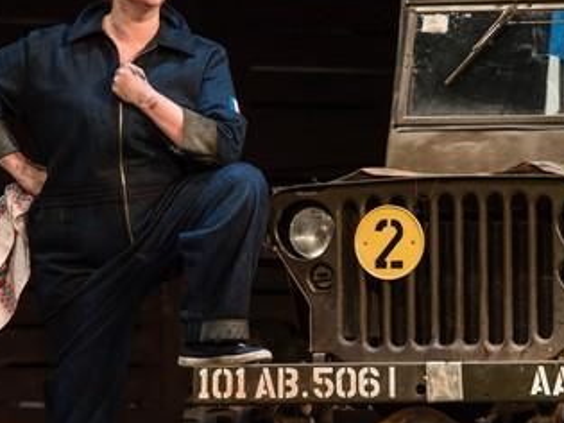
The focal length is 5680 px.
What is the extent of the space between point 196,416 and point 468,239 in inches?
34.1

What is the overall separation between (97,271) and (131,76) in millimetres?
525

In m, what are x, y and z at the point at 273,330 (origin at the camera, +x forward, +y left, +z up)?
(15.70, 0.02, -0.33)

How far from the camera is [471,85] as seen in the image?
1748cm

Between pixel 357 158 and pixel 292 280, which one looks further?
pixel 357 158

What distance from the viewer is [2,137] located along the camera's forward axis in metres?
14.7

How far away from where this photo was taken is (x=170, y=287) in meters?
24.4

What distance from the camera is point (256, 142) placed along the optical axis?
81.1ft

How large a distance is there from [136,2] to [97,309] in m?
0.80

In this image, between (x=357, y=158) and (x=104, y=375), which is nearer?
(x=104, y=375)

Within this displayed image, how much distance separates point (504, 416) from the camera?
14999 mm

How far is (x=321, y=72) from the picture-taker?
25.0m

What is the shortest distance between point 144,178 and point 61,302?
0.38 m

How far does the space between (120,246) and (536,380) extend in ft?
3.71

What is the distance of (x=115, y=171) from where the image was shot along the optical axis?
1447 centimetres

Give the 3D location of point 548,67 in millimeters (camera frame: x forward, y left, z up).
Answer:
(17279, -812, 439)

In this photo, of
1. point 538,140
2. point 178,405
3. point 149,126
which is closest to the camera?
point 149,126

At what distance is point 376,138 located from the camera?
25.0m

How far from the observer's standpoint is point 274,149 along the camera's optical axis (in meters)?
24.8

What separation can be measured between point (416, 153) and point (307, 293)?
2.13 m

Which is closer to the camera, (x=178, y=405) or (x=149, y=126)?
(x=149, y=126)

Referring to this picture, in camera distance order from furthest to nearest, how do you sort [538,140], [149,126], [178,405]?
[178,405] → [538,140] → [149,126]

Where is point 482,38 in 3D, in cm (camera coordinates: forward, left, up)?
(1752, -62, 53)
